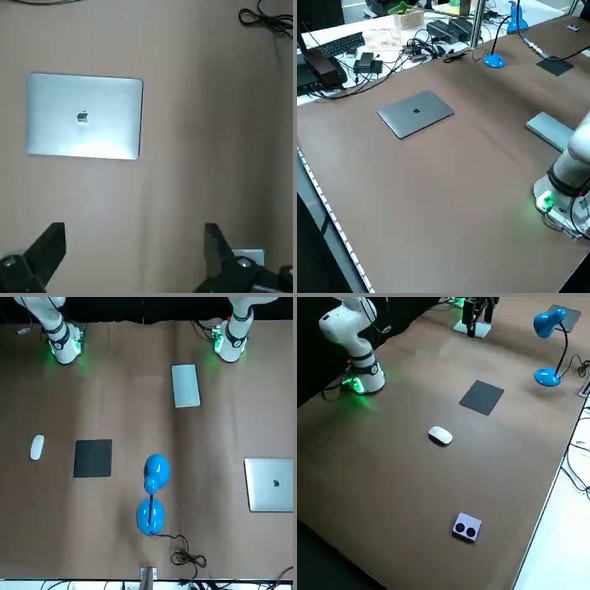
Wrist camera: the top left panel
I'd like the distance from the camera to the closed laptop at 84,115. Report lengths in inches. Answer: The depth is 24.8 in.
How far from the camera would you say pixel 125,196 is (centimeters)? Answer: About 64.8 cm from the camera.
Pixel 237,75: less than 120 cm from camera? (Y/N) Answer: Y
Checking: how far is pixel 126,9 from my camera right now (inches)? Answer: Roughly 24.3 in.
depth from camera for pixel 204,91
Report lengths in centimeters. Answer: Depth: 63.2 cm.
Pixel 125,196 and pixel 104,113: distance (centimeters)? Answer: It comes to 23.0 cm.
